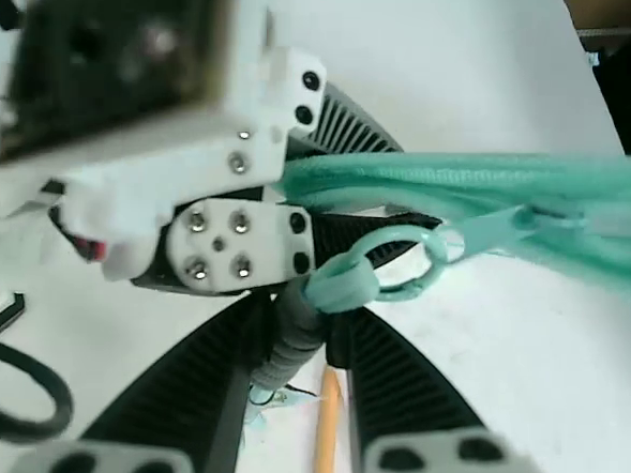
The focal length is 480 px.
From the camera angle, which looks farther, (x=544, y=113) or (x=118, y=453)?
(x=544, y=113)

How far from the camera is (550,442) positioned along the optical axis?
1.087 ft

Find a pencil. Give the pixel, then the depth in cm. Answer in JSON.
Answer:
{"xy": [326, 432], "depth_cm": 28.7}

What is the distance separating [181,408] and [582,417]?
348 mm

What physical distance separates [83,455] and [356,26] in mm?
340

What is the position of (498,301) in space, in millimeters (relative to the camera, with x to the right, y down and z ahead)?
(129, 46, 341)

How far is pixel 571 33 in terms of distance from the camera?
1.377 feet

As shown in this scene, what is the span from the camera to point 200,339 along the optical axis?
10.8cm

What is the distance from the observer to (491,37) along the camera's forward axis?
0.390 metres

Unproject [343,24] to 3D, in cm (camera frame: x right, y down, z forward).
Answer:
(2.0, -15.3, 34.8)

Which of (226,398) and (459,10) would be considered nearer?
(226,398)

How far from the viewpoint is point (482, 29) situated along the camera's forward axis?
38.9 centimetres

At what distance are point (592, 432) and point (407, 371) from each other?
32.4cm

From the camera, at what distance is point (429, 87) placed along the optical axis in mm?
360

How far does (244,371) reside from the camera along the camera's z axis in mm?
105

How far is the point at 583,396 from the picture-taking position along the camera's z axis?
0.347 meters

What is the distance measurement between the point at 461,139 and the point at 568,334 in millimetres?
163

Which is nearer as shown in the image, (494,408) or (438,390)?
(438,390)
